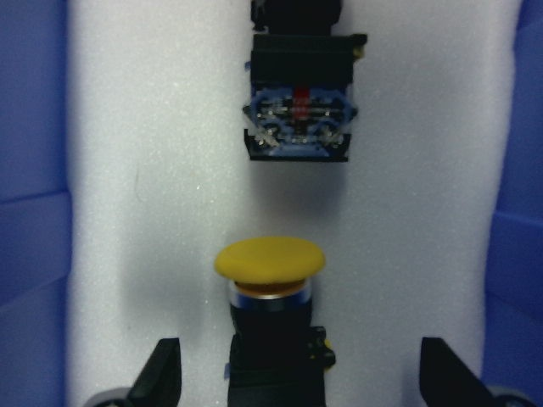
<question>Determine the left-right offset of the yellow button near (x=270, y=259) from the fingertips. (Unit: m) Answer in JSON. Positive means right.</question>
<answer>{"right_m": -0.014}</answer>
